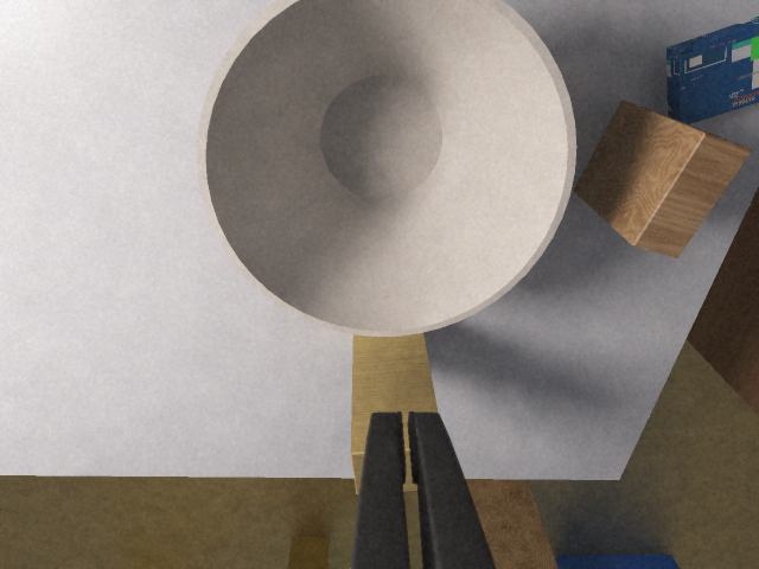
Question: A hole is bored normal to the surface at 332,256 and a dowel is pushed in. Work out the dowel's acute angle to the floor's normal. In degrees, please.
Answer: ~61 degrees

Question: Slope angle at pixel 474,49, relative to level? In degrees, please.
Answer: ~61 degrees

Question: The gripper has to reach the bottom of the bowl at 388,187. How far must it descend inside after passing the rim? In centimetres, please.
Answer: ~8.9 centimeters

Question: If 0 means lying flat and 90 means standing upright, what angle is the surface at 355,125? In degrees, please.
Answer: ~0 degrees

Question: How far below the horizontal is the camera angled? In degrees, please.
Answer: ~59 degrees

